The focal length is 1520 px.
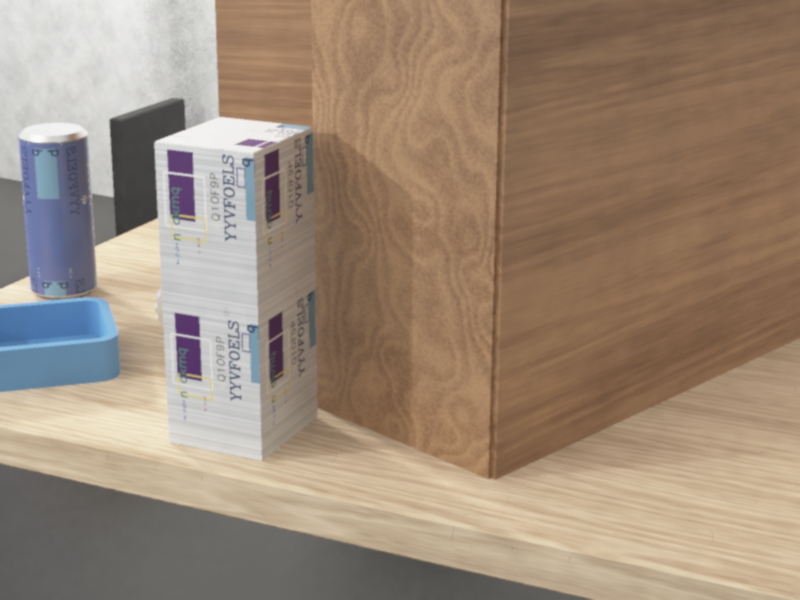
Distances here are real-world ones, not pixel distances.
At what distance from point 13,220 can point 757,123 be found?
11.895 feet

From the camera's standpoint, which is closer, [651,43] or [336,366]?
[651,43]

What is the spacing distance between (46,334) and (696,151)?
489 mm

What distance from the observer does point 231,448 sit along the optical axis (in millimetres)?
936

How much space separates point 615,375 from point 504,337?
123mm

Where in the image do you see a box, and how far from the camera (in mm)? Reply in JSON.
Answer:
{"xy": [238, 284], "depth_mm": 897}

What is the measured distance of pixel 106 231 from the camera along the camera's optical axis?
4.285 m

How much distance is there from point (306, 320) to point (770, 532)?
0.311m

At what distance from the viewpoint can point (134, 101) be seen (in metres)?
4.481

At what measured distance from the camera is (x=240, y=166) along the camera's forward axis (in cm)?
87.2

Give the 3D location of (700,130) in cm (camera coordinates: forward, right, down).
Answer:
(97.7, 19.3, -10.9)

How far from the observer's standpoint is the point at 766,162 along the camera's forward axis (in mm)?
1045

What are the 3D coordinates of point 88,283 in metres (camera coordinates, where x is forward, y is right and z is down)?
(1.216, -0.249, -0.013)

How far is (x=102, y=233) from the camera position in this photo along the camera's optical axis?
4.266 meters

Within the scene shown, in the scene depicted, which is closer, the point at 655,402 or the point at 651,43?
the point at 651,43

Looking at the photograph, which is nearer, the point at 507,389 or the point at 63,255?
the point at 507,389

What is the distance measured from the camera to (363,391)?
0.972 meters

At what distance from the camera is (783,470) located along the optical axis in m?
0.923
